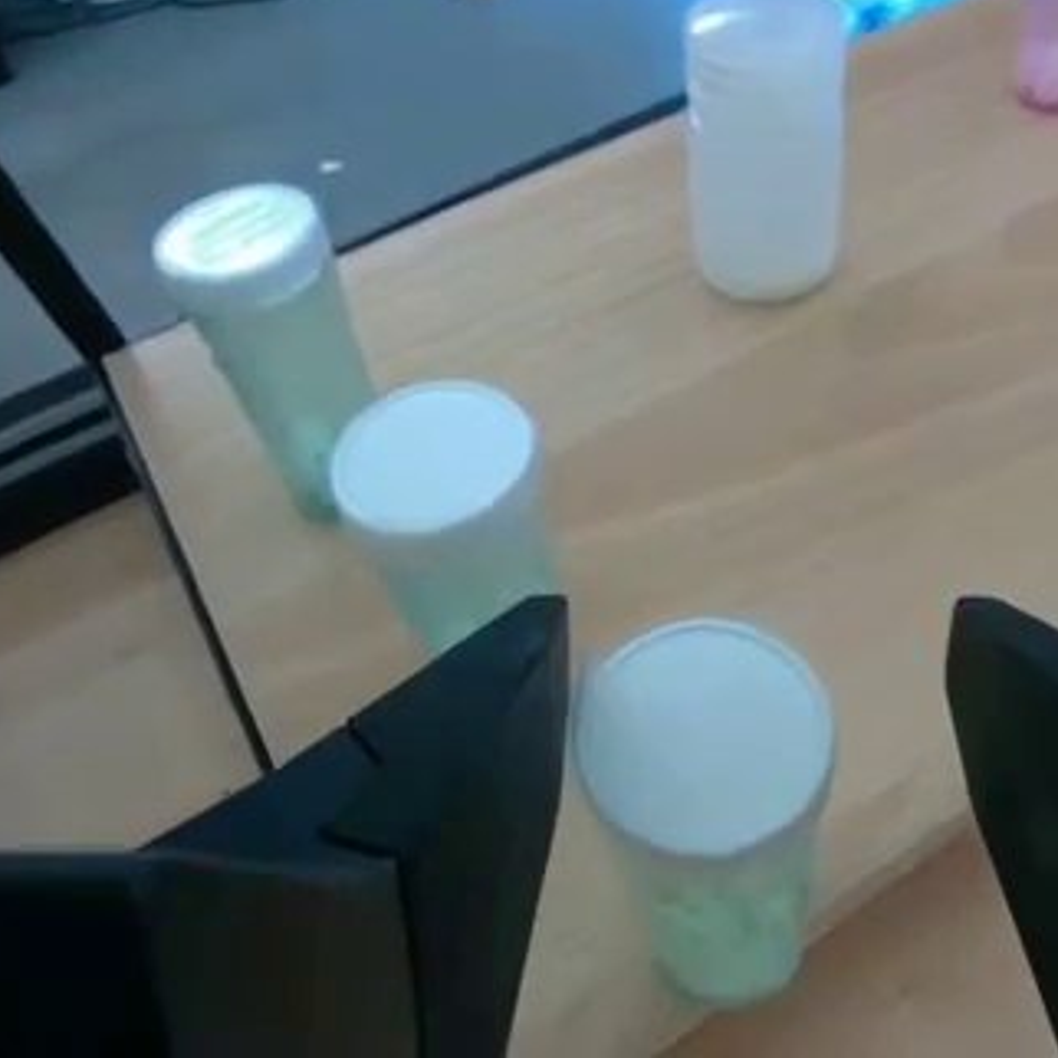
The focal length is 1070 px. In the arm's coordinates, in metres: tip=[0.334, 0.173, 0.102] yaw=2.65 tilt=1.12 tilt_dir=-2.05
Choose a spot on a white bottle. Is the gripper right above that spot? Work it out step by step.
White bottle: pixel (763, 24)
Going straight down, the gripper lands at: (758, 669)
Error right in the picture ≈ 0.011 m
Error up in the picture ≈ 0.147 m
Picture right, in the arm's axes = (cos(yaw), sin(yaw)) = (cos(2.65), sin(2.65)) = (-0.882, 0.472)
Picture up, in the arm's axes = (-sin(yaw), cos(yaw)) = (-0.472, -0.882)
Move = error right × picture right + error up × picture up = 0.011 × (-0.882, 0.472) + 0.147 × (-0.472, -0.882) = (-0.079, -0.124) m
Goal = tip + move = (0.334, 0.173) + (-0.079, -0.124) = (0.255, 0.049) m
Distance to move = √((-0.079)² + (-0.124)²) = 0.147 m
Lined up (within 0.02 m)? 0.147 ≥ 0.02, so no
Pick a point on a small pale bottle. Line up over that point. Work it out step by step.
Small pale bottle: pixel (244, 257)
Going straight down, the gripper lands at: (758, 669)
Error right in the picture ≈ -0.077 m
Error up in the picture ≈ 0.083 m
Picture right, in the arm's axes = (cos(yaw), sin(yaw)) = (cos(2.65), sin(2.65)) = (-0.882, 0.472)
Picture up, in the arm's axes = (-sin(yaw), cos(yaw)) = (-0.472, -0.882)
Move = error right × picture right + error up × picture up = -0.077 × (-0.882, 0.472) + 0.083 × (-0.472, -0.882) = (0.029, -0.110) m
Goal = tip + move = (0.334, 0.173) + (0.029, -0.110) = (0.363, 0.063) m
Distance to move = √(0.029² + (-0.110)²) = 0.114 m
Already lined up (within 0.02 m)? 0.114 ≥ 0.02, so no
